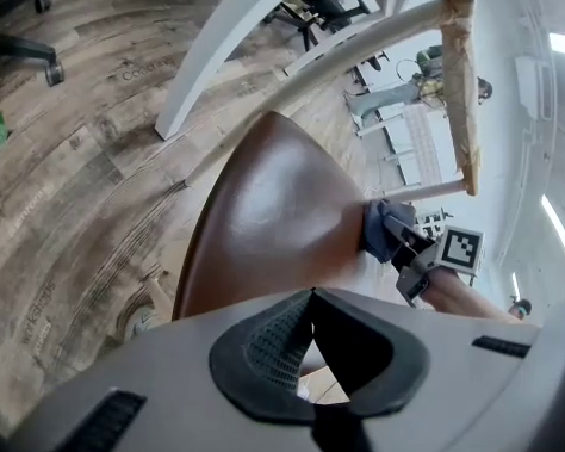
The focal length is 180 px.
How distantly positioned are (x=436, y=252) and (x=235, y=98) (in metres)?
0.848

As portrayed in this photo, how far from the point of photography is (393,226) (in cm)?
29.8

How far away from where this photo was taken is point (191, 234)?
519 millimetres

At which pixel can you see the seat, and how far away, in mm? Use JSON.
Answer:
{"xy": [267, 215], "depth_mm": 186}

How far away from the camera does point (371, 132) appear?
2.161 metres

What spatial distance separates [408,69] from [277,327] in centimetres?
363.5

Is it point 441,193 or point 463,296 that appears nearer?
point 463,296

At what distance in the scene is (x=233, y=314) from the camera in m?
0.086

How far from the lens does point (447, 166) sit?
2.553 metres

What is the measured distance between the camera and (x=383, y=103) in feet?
4.625

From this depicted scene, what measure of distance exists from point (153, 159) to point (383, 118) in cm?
370.2

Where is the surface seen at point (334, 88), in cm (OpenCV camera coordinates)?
(48.0, -136.0, 143.0)

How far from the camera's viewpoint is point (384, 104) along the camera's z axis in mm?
1424

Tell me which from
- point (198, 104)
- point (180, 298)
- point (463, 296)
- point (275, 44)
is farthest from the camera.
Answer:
point (275, 44)

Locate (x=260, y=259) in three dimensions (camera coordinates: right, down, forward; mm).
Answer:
(-21, 32, 174)

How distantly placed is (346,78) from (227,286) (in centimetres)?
273.9

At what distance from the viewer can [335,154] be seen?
1.217 metres

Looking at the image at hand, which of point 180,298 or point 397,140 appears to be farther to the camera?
point 397,140
